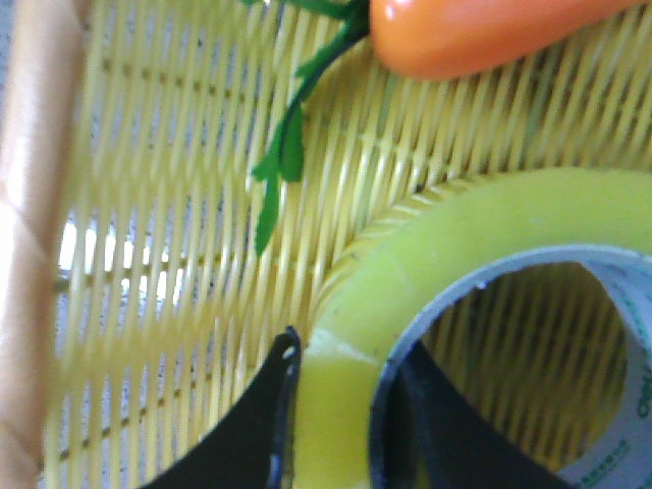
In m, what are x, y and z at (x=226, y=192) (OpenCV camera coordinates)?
(-0.029, -0.012, 0.140)

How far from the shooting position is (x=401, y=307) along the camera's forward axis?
9.3 centimetres

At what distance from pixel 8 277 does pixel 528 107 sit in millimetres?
143

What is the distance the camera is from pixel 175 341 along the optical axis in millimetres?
138

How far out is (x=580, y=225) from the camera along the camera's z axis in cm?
9.0

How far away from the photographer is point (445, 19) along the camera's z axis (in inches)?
4.53

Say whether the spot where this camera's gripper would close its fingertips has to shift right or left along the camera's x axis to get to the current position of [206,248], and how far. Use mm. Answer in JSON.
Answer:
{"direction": "left", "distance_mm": 35}

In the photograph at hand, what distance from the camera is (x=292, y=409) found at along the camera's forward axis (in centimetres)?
9.7

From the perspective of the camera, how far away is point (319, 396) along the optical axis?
0.314 feet

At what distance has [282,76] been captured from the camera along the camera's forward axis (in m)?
0.14

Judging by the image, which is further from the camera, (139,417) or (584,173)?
(139,417)

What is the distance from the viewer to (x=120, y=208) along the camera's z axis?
4.49 inches

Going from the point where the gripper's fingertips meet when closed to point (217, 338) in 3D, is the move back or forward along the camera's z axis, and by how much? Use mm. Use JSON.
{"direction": "forward", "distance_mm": 33}

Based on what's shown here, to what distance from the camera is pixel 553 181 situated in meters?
0.09

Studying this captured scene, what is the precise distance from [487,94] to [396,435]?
10.6 centimetres

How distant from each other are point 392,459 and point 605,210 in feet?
0.20

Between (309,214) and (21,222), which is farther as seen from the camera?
(309,214)

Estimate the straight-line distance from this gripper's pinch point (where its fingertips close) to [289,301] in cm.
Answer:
4.3

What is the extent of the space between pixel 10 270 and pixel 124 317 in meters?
0.03

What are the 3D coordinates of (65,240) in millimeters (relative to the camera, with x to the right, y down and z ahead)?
(-55, 1, 104)

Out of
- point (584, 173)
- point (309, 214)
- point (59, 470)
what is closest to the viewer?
point (584, 173)

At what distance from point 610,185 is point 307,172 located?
8.5 cm

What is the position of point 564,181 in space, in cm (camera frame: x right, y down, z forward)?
(4.3, -0.9, 9.1)

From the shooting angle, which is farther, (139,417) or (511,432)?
(511,432)

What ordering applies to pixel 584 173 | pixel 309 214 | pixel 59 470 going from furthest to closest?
pixel 309 214, pixel 59 470, pixel 584 173

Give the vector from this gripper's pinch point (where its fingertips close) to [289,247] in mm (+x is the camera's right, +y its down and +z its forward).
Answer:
(-13, -28, 36)

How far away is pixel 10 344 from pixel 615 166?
0.17 meters
